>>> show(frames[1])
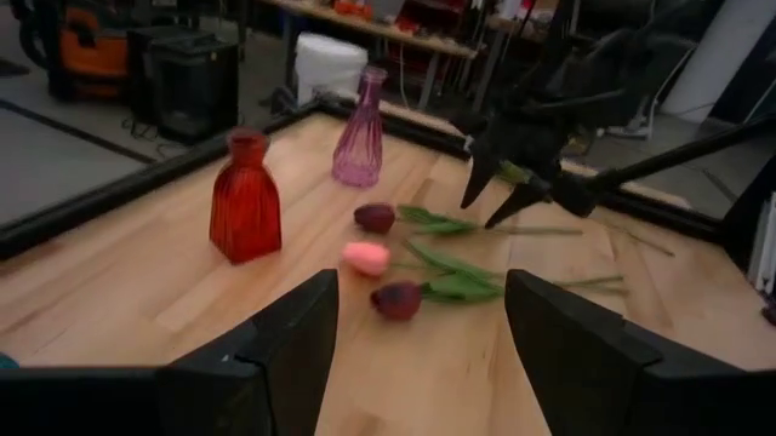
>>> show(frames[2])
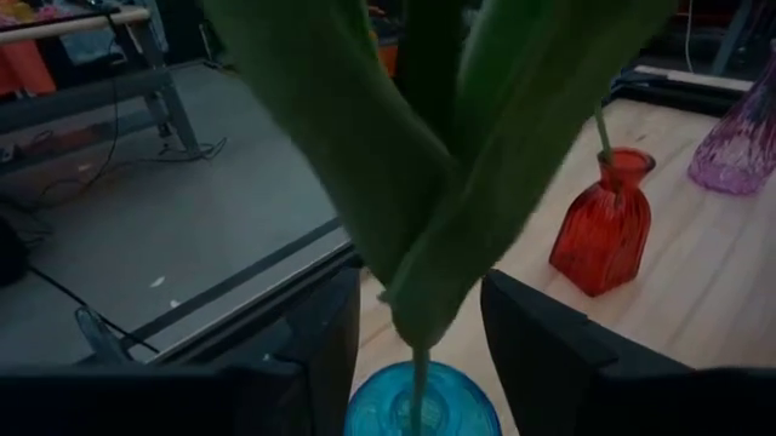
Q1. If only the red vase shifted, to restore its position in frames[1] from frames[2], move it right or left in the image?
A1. left

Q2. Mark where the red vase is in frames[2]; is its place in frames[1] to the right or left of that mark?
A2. left

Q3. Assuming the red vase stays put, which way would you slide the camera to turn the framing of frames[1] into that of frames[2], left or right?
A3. left

